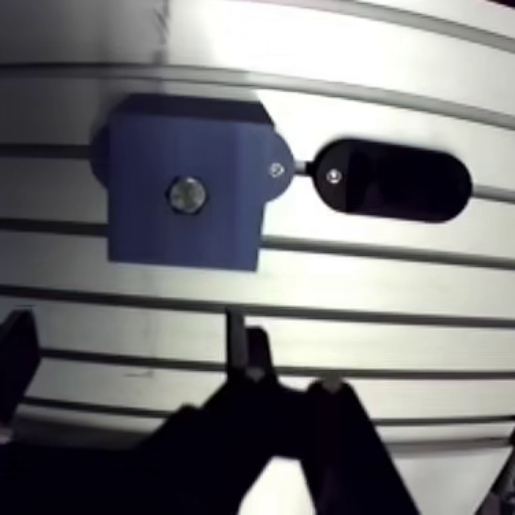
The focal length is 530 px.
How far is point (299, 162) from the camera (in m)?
0.311
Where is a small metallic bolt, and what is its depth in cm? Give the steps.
Position in the image: (186, 195)
Edge pixels: (173, 182), (201, 209)
Span in pixels = sqrt((201 - 173)^2 + (209 - 182)^2) = 39 px
Actual span ≈ 1.8 cm
Distance = focal length * actual span / span in pixels = 530 * 1.8 / 39 = 24.5 cm
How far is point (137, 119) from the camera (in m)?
0.225
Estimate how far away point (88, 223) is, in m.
0.328
